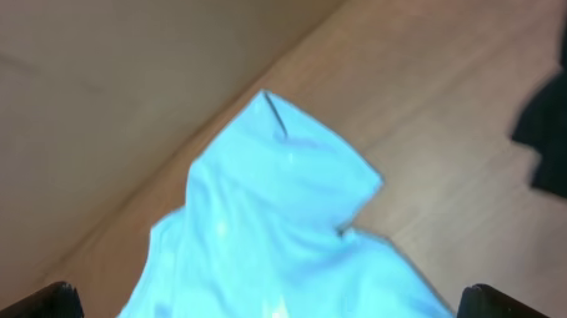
**Is the gap between the fingertips and the blue shirt at (272, 208) smaller than 30 inches?**
yep

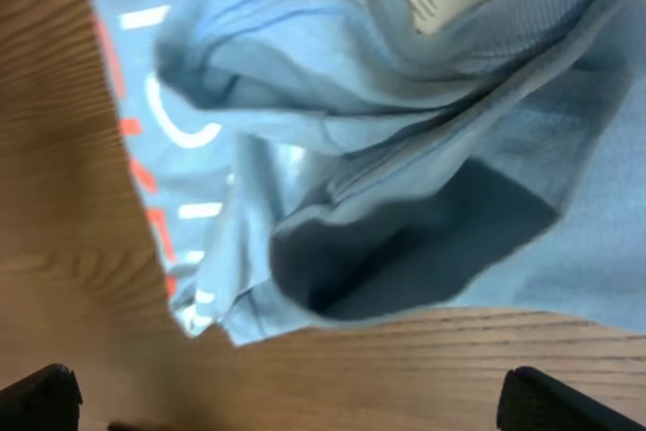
**Is the gap between the fingertips and the folded light blue cotton T-shirt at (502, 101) smaller than 1.6 inches?**
nope

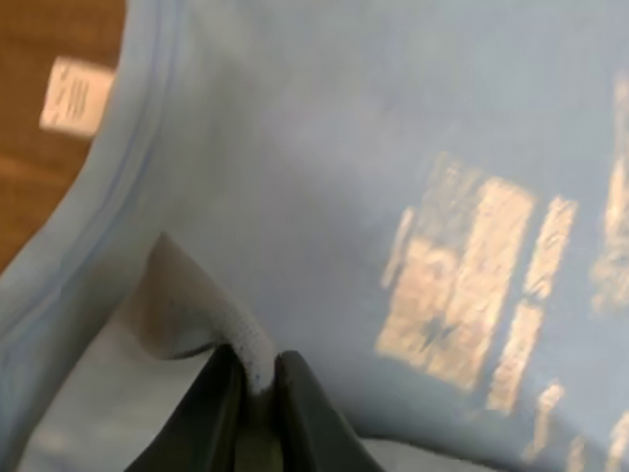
**Is the gap between the fingertips and the white label smaller than 12 inches?**
yep

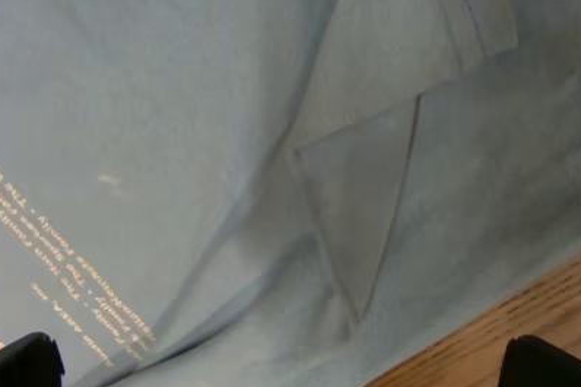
**Is the gap between the fingertips and the folded sleeve smaller than 4 inches?**
yep

